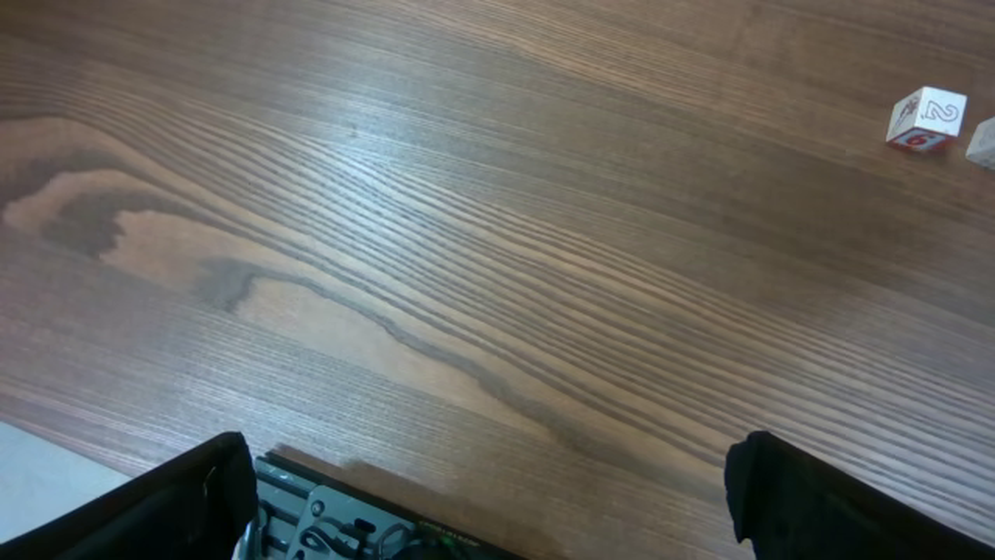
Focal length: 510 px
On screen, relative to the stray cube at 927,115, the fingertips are lower.
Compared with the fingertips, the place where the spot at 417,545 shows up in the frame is lower.
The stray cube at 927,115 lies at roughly 34.5 cm from the camera.
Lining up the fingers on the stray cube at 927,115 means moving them 29.5 cm to the right and 2.3 cm up.
